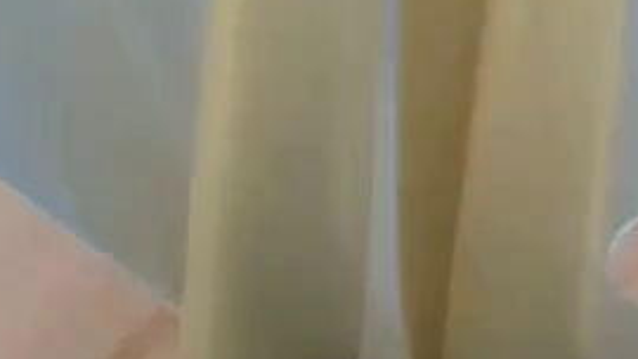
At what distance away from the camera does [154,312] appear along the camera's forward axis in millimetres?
228

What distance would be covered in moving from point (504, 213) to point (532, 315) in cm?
1.4

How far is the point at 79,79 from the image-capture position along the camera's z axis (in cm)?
17.3

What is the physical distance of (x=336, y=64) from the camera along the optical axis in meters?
0.125

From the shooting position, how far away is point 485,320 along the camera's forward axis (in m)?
0.102

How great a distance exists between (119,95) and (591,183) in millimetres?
111

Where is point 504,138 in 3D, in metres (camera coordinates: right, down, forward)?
(0.025, -0.006, 0.102)

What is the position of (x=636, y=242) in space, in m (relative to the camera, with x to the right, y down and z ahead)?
(0.092, 0.018, 0.211)

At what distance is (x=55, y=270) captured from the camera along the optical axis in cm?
21.5

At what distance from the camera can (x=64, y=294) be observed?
0.730 ft

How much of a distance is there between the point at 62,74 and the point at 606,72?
11.6cm

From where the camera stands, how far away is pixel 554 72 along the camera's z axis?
10.1 centimetres

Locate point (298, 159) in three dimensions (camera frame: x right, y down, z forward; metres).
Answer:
(-0.003, -0.003, 0.124)

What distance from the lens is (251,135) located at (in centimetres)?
12.4

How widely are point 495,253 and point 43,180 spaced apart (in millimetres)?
128

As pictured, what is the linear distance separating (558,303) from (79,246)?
145 millimetres

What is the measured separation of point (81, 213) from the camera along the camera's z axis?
0.201 m
